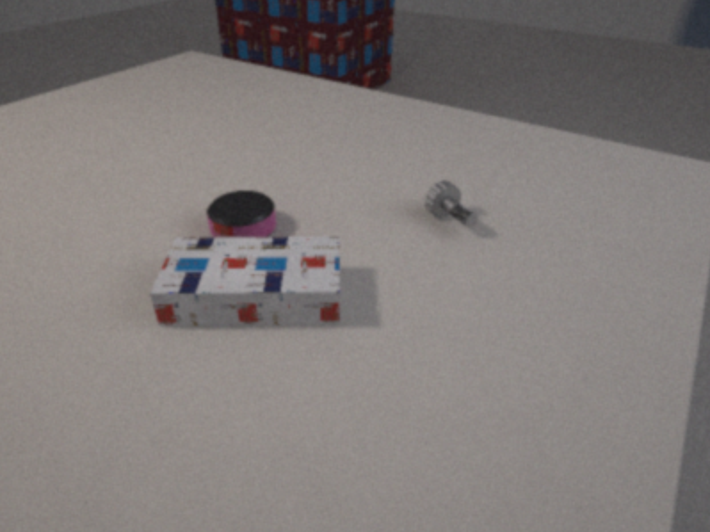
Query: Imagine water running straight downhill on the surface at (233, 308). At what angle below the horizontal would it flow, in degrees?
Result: About 90 degrees.
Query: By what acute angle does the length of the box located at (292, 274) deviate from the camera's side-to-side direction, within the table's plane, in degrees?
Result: About 2 degrees.
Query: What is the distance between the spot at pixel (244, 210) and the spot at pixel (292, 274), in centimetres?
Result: About 16 cm.
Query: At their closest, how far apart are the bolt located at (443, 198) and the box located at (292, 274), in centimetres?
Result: About 15 cm.
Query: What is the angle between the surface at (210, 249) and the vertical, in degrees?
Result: About 90 degrees.
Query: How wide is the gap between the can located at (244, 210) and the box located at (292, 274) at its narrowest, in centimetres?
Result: About 4 cm.
